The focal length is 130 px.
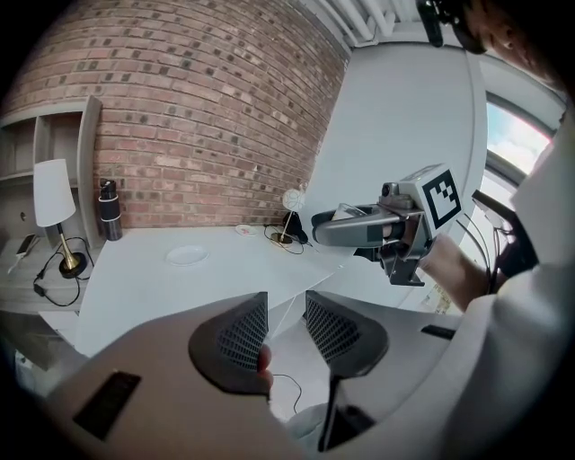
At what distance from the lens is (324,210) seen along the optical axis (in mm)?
1081

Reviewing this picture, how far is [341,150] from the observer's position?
939mm

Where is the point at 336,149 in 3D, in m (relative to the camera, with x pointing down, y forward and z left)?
(-0.633, 0.968, -0.402)

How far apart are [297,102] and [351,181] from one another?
676mm

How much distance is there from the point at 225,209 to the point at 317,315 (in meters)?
0.831

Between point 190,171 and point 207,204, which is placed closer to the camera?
point 190,171

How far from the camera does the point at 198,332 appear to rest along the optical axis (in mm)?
47

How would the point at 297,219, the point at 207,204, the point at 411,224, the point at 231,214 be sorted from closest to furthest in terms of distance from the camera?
the point at 411,224, the point at 207,204, the point at 231,214, the point at 297,219

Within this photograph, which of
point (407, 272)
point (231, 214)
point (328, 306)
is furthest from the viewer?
point (231, 214)

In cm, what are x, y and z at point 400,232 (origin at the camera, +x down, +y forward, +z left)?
(0.5, 12.9, -13.0)

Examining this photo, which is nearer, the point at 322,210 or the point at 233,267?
the point at 233,267

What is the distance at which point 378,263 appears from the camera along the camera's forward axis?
767mm

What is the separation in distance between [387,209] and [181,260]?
2.137ft

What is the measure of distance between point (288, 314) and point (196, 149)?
3.619 ft

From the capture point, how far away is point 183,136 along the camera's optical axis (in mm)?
467

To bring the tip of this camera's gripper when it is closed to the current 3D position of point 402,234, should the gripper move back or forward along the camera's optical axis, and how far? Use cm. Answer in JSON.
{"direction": "forward", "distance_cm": 1.9}

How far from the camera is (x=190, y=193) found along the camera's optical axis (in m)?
0.615

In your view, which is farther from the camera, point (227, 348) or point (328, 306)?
point (328, 306)

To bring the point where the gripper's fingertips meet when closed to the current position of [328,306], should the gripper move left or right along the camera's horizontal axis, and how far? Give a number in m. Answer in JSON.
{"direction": "right", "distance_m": 0.018}

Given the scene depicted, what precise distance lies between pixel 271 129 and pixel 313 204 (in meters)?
0.670

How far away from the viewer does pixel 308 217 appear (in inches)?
47.07

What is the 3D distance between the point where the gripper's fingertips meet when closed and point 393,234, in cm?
12.4

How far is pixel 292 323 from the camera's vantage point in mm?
1048

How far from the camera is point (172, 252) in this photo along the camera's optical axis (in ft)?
1.506

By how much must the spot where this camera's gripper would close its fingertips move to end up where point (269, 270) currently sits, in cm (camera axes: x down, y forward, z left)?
(14.2, 48.9, 8.7)

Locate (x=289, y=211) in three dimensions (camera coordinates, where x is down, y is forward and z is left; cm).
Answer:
(-14.5, 117.7, -2.8)

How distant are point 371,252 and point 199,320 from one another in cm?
23.6
